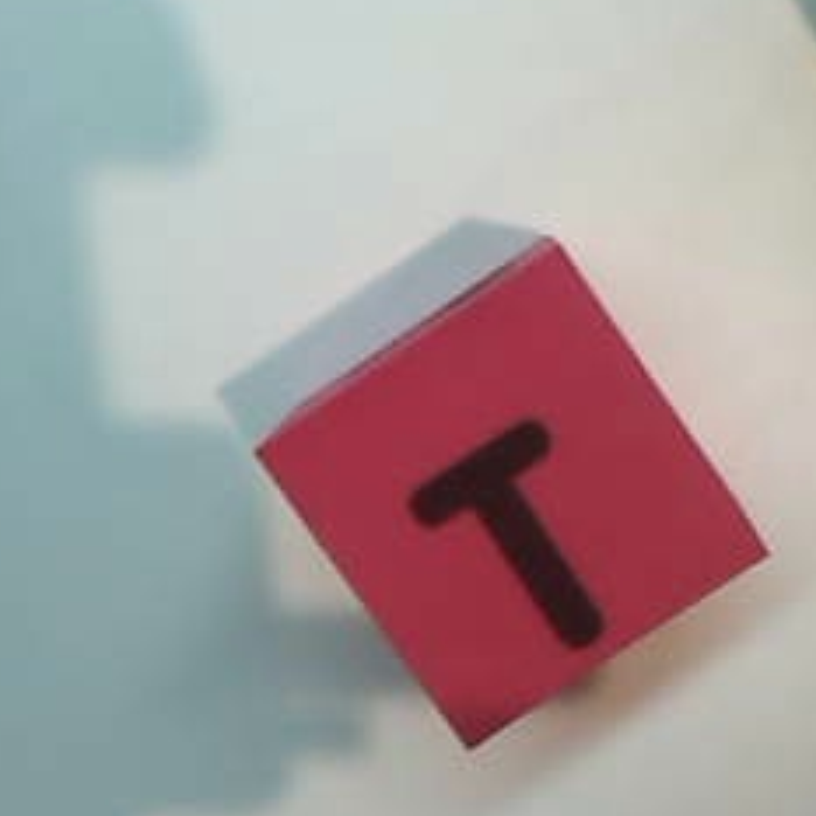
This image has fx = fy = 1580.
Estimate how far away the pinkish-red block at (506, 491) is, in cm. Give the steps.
Physical size: about 5.2 cm
Edges: (399, 336), (616, 651)
Size in pixels = sqrt((616 - 399)^2 + (651 - 336)^2) = 383 px
Distance = focal length * physical size / size in pixels = 1580 * 5.2 / 383 = 21.5 cm
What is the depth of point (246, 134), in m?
0.256
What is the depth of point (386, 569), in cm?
21.4
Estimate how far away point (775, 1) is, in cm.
25.2
